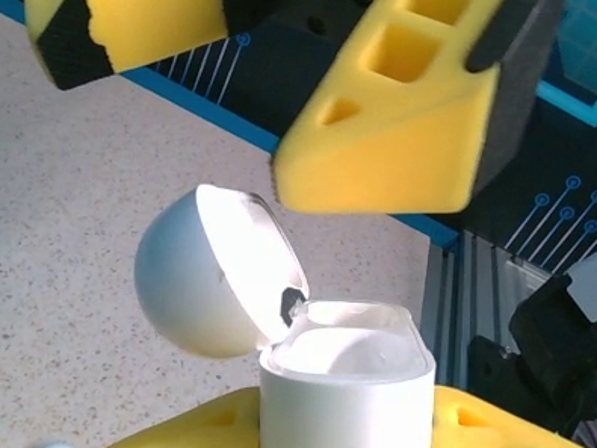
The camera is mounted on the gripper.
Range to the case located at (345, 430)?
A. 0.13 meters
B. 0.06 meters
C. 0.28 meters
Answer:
B. 0.06 meters
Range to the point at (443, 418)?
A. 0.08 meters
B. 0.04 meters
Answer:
A. 0.08 meters
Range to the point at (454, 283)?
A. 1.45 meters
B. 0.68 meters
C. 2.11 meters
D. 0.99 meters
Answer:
B. 0.68 meters
